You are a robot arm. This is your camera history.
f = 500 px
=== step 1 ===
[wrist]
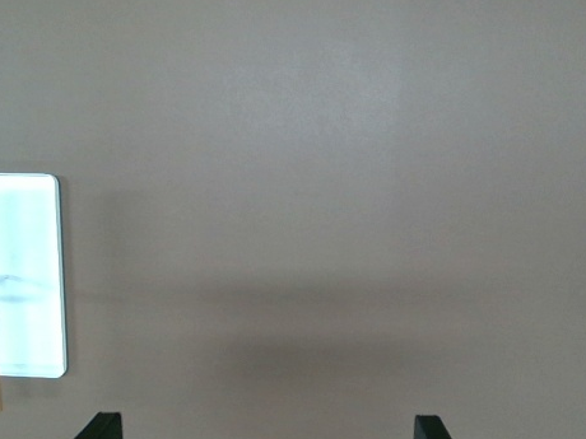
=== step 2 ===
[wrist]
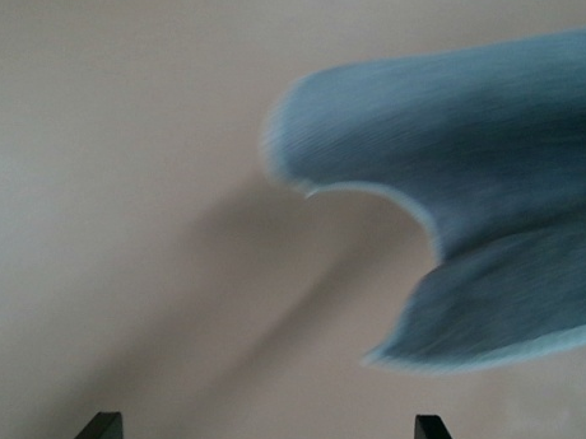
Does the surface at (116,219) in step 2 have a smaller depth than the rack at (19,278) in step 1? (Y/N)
Y.
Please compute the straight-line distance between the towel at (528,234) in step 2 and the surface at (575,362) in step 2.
About 63.4 cm.
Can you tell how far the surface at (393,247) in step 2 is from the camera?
About 59.5 cm.
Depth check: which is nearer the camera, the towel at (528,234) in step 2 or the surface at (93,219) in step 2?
The towel at (528,234) in step 2.
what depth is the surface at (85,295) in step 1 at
About 57.6 cm.
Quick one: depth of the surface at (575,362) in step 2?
About 75.8 cm.
